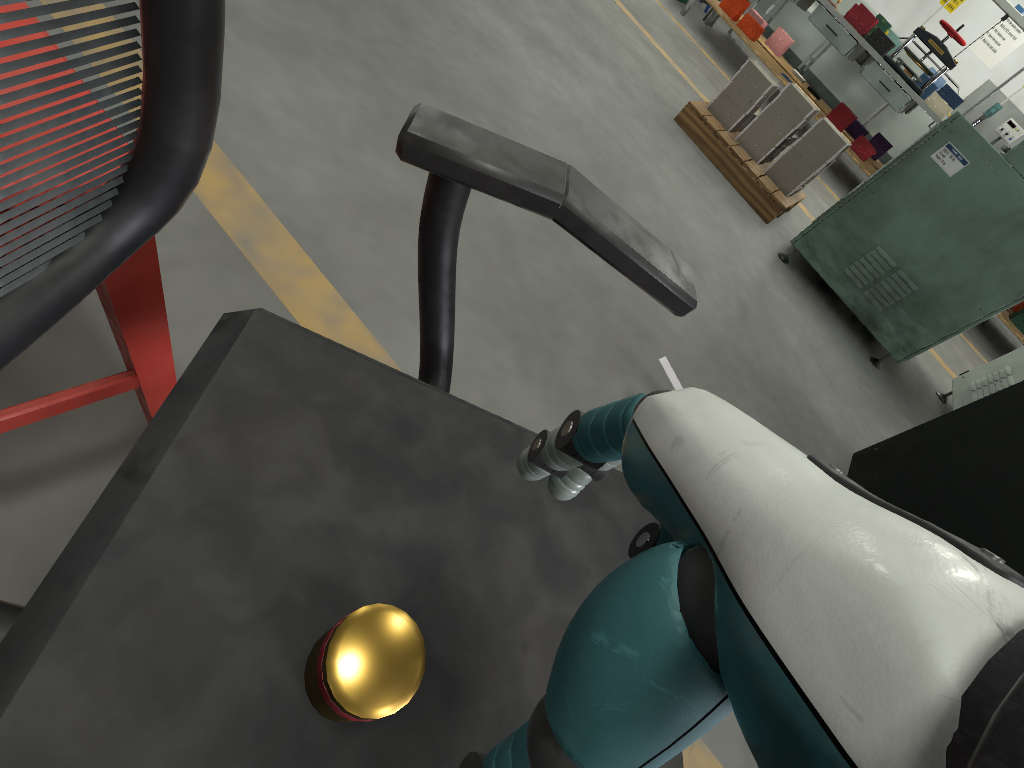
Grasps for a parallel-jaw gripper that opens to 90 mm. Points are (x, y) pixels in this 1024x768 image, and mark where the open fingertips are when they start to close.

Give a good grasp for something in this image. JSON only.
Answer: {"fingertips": [[341, 596], [378, 740]]}

